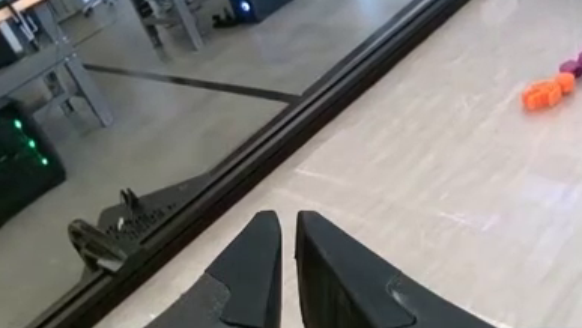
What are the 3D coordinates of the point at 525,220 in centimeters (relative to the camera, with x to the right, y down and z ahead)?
(12.6, 3.1, 28.0)

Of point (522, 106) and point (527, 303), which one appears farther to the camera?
point (522, 106)

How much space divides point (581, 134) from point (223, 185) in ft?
0.79

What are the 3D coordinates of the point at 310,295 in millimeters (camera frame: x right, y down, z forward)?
(3, 24, 89)

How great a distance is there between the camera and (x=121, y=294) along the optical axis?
1.006ft

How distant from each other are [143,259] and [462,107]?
10.41 inches

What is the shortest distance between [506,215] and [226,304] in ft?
0.84

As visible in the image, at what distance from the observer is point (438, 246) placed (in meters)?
0.28

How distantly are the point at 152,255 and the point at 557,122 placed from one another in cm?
28.4

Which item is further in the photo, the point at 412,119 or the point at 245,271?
the point at 412,119

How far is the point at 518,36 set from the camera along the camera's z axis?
0.46 meters

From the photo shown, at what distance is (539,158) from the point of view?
12.51 inches

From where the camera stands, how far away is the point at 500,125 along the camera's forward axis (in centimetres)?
35.8

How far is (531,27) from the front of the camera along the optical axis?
0.46m

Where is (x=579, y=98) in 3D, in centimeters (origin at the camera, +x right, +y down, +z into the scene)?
(19.8, -4.6, 35.6)

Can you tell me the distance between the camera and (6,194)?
2139 mm

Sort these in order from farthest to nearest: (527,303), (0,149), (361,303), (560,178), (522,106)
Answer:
(0,149)
(522,106)
(560,178)
(527,303)
(361,303)

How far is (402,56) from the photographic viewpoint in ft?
1.63

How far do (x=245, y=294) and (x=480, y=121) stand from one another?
0.34 metres

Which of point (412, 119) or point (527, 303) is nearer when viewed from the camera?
point (527, 303)

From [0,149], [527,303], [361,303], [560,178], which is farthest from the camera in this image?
[0,149]

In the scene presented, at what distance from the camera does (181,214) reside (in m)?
0.35

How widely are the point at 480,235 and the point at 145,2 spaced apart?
12.364ft
